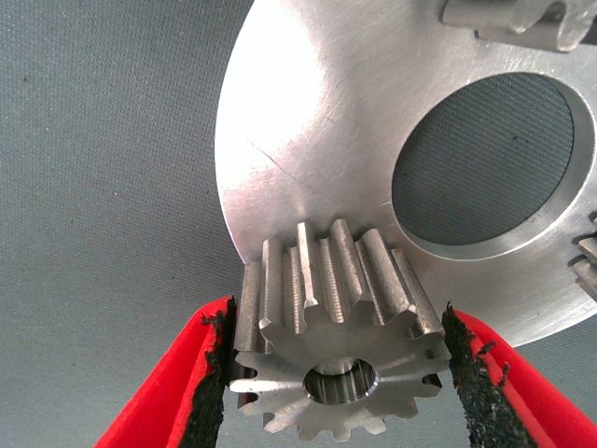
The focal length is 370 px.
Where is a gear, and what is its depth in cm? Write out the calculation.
Position in the image: (340, 352)
Endpoints: (238, 320), (442, 341)
Size in the image = sqrt((442 - 238)**2 + (341 - 320)**2) = 205 px
True size ~ 4.4 cm
Distance = focal length * true size / size in the image = 370 * 4.4 / 205 = 7.9 cm
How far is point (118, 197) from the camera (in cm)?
9.9
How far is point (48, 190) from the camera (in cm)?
9.7
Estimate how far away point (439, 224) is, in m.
0.106
